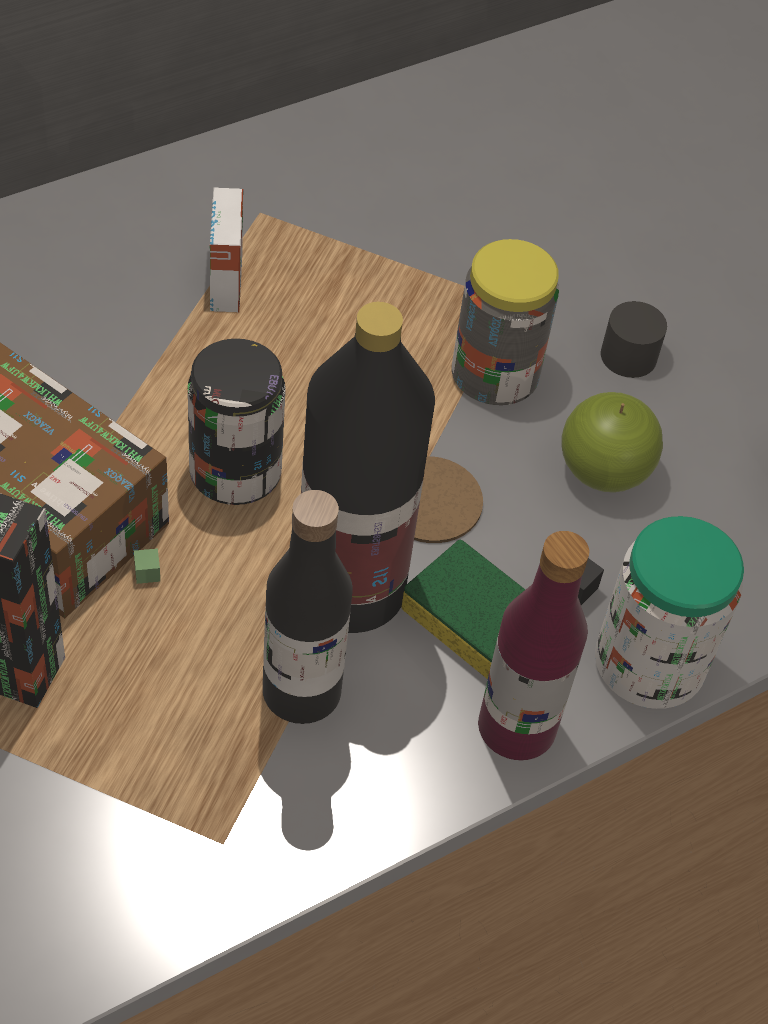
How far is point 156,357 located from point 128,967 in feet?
1.803

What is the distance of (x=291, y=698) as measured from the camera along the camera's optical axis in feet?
4.180

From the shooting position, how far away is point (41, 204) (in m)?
1.605

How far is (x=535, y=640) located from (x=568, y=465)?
0.290 metres

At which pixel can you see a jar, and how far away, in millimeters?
(236,421), 1328 millimeters

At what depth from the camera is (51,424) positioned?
1.340m

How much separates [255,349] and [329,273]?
253mm

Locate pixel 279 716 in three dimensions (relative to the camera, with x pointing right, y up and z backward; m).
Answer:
(-0.078, -0.153, -1.302)

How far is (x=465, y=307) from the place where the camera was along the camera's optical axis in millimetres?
1436

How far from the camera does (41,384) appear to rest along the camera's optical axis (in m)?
1.363

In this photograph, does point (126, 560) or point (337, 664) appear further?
point (126, 560)

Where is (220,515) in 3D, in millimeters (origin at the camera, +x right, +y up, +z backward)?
(-133, -3, -1410)

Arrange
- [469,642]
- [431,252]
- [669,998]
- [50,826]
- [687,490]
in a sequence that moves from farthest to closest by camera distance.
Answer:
[669,998]
[431,252]
[687,490]
[469,642]
[50,826]

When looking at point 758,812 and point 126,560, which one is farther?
point 758,812

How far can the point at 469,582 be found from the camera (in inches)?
53.23

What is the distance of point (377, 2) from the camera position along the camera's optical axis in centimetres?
173.4

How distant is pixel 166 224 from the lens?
5.255 feet

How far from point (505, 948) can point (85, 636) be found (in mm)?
979
